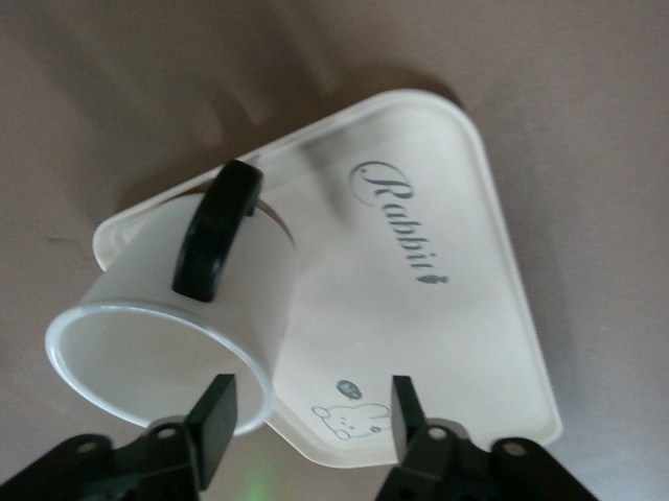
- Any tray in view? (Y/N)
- Y
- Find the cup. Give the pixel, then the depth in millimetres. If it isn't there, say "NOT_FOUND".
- (158, 334), 210 millimetres
